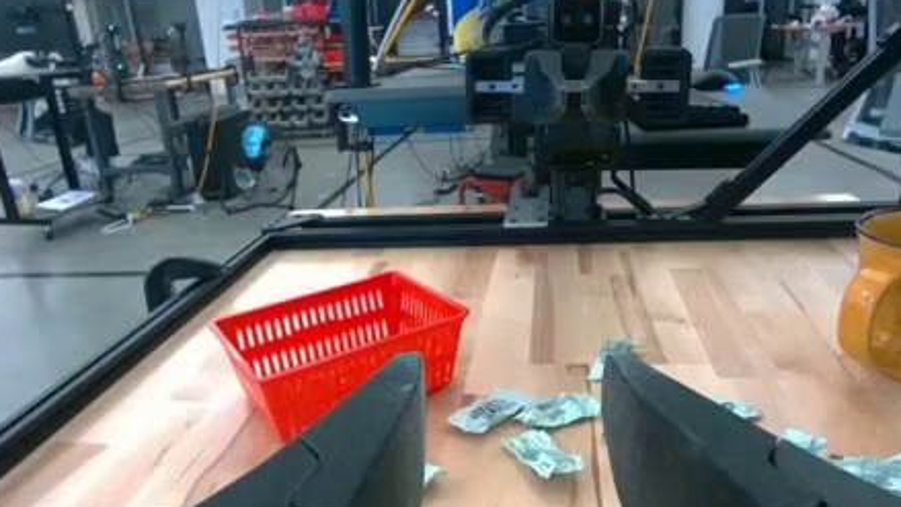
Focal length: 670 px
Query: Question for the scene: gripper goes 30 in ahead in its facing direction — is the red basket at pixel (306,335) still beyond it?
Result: no
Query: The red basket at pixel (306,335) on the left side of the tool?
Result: yes
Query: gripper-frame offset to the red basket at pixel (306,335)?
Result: left by 4.9 in, down by 6.6 in, forward by 14.2 in
